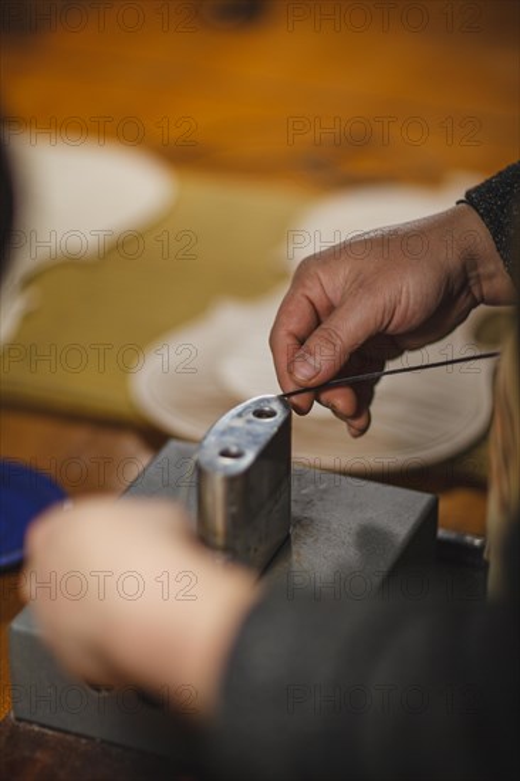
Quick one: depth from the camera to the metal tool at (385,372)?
Around 84.3 cm
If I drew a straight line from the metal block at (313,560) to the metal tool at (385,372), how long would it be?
Around 9.0 cm
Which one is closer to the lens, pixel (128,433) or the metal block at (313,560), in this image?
The metal block at (313,560)
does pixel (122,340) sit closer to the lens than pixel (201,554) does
Nope
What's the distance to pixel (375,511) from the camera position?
Around 85.2 cm
